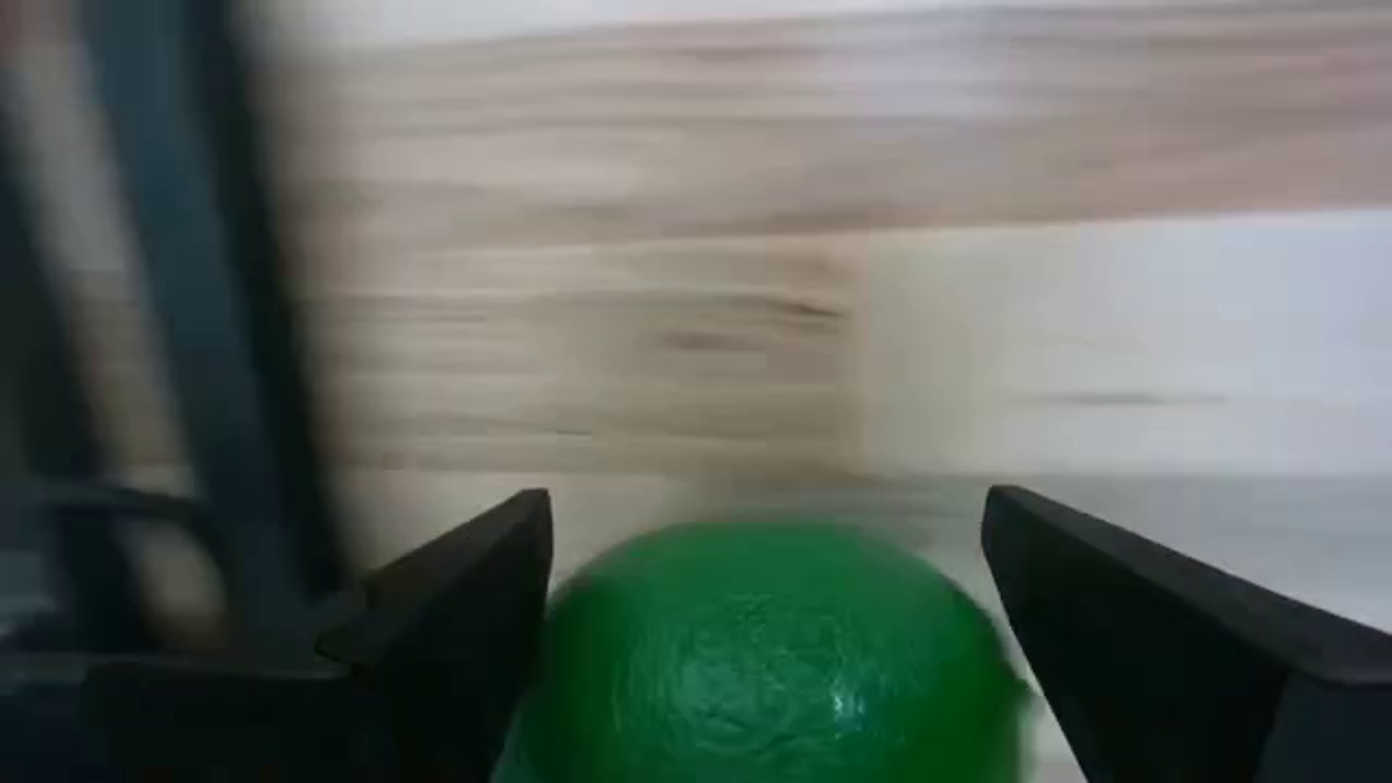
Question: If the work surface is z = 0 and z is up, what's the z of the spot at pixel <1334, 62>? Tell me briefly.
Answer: It's 0 mm up.

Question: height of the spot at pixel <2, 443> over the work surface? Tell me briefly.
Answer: Its height is 21 mm.

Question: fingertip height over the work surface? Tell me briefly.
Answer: I'd estimate 26 mm.

